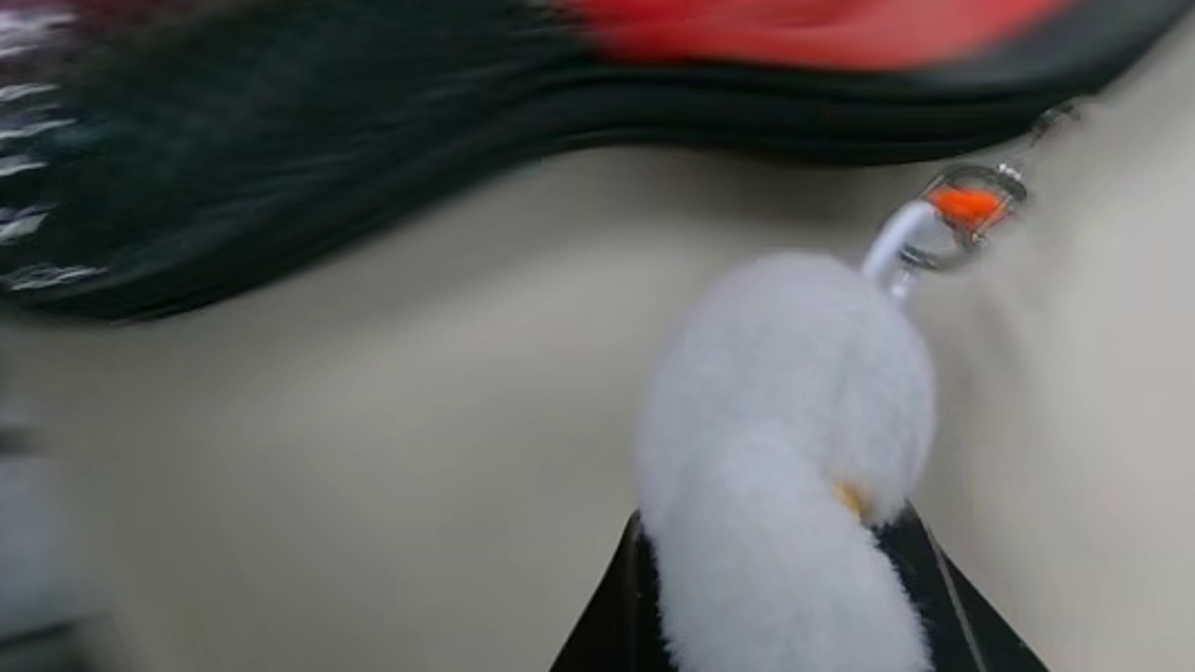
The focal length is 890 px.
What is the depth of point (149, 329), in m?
0.151
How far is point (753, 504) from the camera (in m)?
0.065
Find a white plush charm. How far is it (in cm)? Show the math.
Pixel: (787, 425)
Edges: (662, 598), (909, 600)
Size in the image = sqrt((909 - 662)^2 + (600 - 598)^2) = 247 px
True size ≈ 1.8 cm
Depth = focal length * true size / size in the image = 890 * 1.8 / 247 = 6.5 cm
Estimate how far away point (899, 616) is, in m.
0.063
